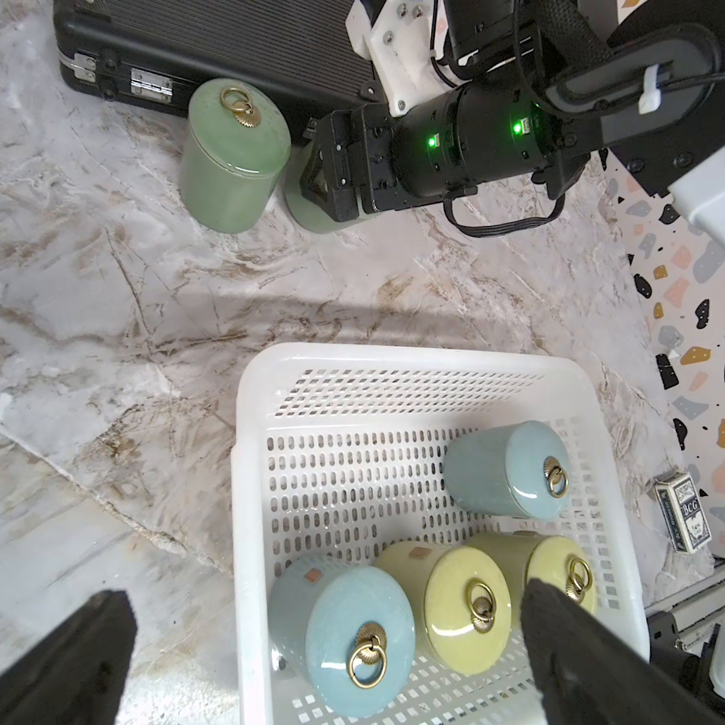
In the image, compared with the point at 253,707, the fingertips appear higher.
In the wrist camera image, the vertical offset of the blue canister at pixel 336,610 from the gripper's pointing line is 5.7 inches down.
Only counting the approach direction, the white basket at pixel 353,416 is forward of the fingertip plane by 10.1 inches.
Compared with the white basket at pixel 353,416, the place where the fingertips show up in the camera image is lower.
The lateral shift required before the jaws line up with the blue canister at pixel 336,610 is 0.2 inches to the right.
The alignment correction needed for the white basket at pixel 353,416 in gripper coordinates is 0.9 inches to the right and 4.4 inches down.
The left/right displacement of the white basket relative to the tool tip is 0.9 inches to the right.
